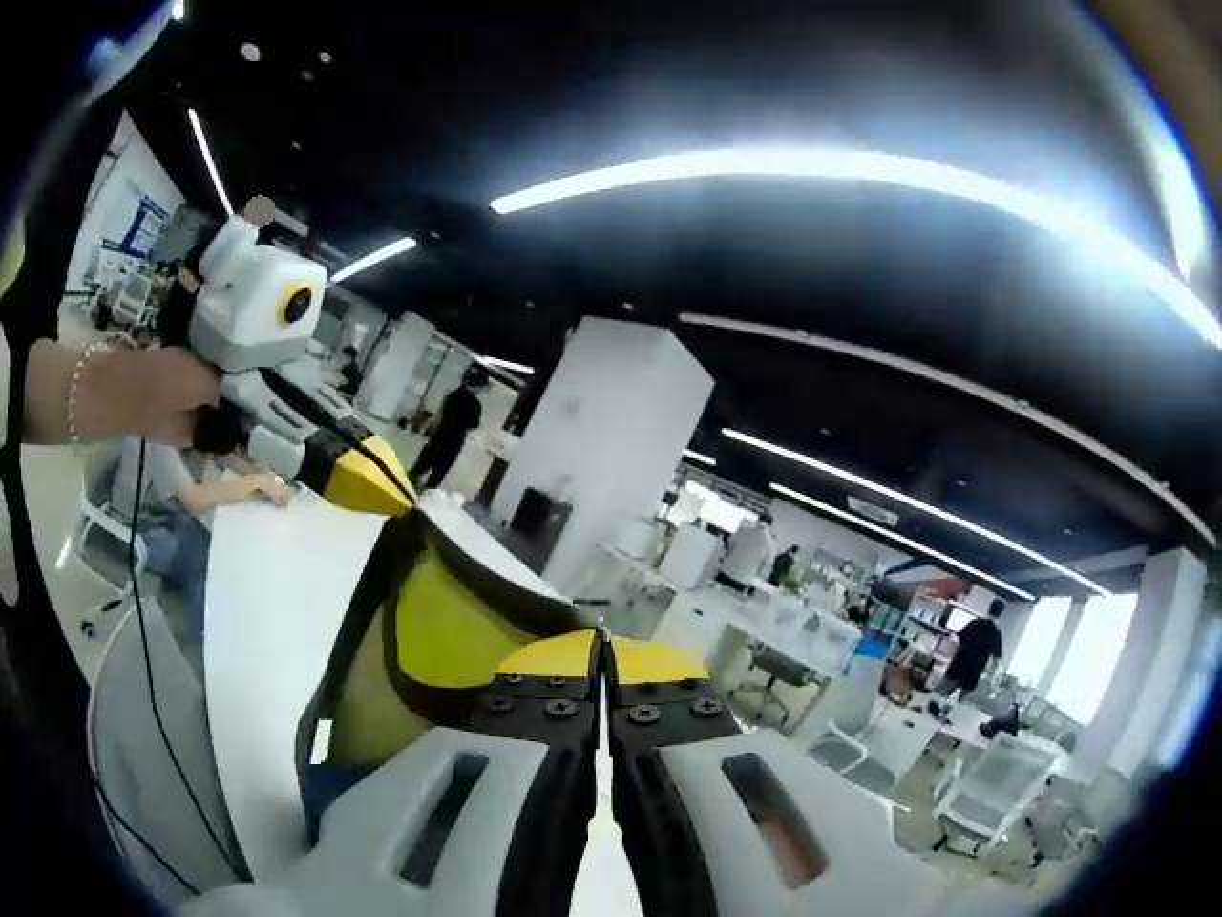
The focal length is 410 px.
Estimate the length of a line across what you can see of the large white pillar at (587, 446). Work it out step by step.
Real size ≈ 139.9 cm
Opposite edges: (531, 419), (665, 484)
Size in pixels = √((665 − 531)² + (484 − 419)²) = 149 px
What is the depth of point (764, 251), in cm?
213.5
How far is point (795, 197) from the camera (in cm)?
161.6
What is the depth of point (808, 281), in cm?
217.2
